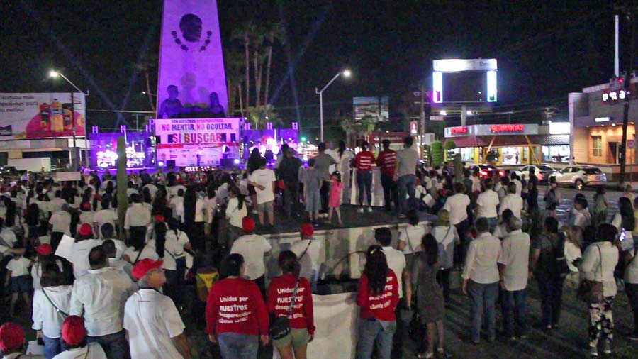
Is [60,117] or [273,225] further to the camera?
[60,117]

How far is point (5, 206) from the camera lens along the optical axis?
1229 cm

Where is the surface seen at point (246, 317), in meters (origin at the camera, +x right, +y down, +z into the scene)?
(-0.65, 1.22, 4.96)

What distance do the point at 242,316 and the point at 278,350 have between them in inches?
26.6

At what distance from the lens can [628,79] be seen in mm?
31359

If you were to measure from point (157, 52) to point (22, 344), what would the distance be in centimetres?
5244

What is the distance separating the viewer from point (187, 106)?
37156 millimetres

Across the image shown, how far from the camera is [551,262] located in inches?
305

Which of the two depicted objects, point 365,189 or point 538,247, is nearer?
point 538,247

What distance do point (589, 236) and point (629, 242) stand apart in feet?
4.76

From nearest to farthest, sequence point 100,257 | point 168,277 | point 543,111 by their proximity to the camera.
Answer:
point 100,257
point 168,277
point 543,111

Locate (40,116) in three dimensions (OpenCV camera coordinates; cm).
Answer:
(-2632, -593, 5278)

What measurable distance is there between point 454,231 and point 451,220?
1520 millimetres

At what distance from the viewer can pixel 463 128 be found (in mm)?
58375

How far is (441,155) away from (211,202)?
31585mm

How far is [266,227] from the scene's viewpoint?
10.8 metres

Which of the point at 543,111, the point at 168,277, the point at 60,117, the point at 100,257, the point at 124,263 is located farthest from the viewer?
the point at 543,111

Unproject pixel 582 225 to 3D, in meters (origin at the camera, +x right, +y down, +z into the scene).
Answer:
(4.67, 0.82, 9.89)

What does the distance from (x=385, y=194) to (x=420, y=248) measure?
4.01m

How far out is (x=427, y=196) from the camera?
1298 cm

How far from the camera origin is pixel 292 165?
11.4 meters

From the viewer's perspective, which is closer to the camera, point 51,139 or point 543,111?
point 51,139

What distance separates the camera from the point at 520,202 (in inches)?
430
